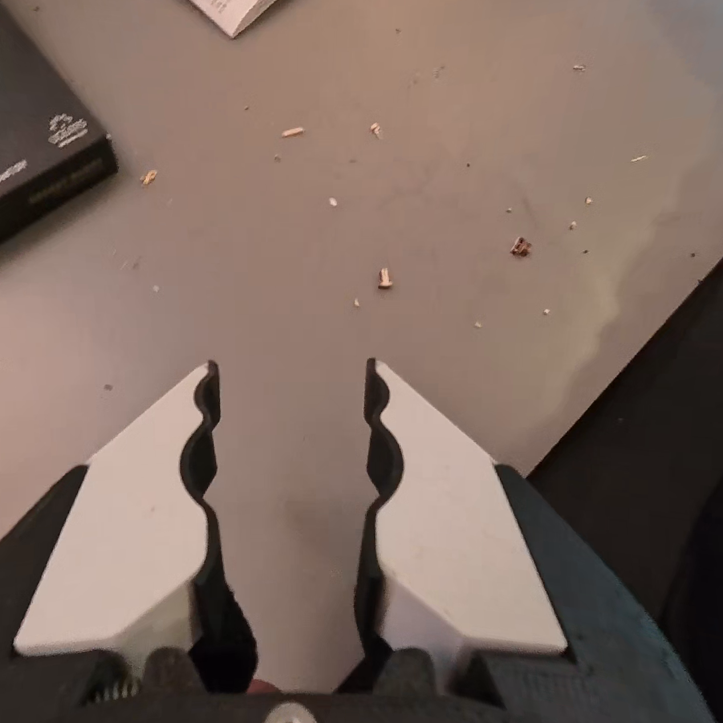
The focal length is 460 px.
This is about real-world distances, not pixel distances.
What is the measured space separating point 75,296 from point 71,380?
0.041 meters

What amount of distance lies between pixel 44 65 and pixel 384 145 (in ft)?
0.554

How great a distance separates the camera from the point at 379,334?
0.240 metres

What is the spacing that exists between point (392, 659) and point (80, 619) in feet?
0.141

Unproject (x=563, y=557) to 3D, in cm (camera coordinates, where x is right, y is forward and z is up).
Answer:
(3.1, 7.5, -3.2)

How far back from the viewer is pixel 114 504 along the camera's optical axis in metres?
0.074

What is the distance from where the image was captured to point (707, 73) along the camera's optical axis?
1.137 feet

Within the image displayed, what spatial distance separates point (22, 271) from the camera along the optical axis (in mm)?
201

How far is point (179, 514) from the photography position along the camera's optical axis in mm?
74

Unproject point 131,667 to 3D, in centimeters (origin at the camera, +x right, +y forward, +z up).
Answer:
(-3.2, 5.5, -4.3)

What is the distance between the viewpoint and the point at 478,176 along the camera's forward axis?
0.283 meters

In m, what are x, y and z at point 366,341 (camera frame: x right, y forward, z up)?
(0.000, 0.237, 0.007)

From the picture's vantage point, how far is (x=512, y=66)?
310 millimetres

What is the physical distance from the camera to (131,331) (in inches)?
8.16

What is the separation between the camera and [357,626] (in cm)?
19.4
